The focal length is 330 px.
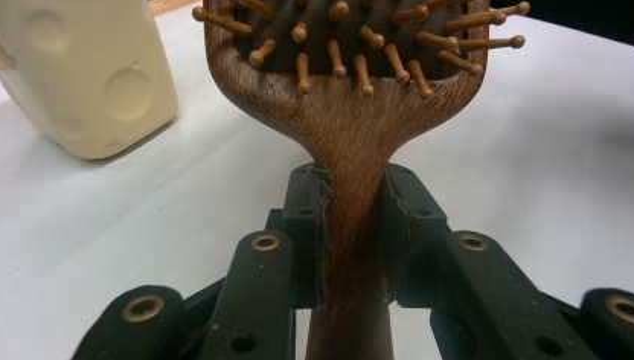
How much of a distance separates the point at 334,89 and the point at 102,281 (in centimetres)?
16.5

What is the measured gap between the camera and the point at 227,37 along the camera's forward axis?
79 millimetres

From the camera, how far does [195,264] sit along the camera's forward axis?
0.181m

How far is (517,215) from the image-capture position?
0.704 feet

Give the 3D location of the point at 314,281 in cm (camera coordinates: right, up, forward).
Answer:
(0.0, -2.2, 7.3)

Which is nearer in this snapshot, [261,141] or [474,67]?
[474,67]

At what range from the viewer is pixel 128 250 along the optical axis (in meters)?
0.184

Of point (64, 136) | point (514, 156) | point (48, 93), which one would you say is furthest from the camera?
point (514, 156)

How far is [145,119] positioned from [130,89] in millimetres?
26

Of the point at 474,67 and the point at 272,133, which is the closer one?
the point at 474,67

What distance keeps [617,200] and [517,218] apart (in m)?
0.082

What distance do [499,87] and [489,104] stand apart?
0.035 meters

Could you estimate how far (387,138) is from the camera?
0.277 feet

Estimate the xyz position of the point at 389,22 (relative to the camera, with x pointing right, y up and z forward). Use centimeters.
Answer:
(1.8, 4.0, 8.3)

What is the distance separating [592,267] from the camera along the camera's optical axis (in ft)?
0.629

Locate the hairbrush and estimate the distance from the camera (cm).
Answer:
[354, 112], 8.3 cm

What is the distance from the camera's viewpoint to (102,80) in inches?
7.61

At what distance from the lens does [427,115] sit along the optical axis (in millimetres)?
85
